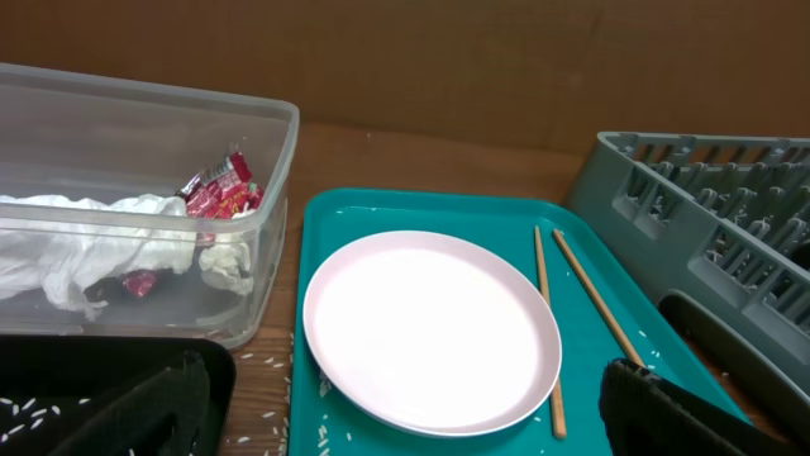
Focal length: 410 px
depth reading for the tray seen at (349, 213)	41.7 centimeters.
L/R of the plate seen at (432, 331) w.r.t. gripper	Right.
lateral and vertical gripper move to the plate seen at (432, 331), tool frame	Right by 1.9 centimeters, down by 13.2 centimeters.
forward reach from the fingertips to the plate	17.2 centimeters.
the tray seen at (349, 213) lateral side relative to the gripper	Left.
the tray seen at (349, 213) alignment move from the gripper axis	Left by 5.7 centimeters, down by 9.7 centimeters.
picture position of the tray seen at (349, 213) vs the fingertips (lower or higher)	Higher.
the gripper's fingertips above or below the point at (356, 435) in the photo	Above.
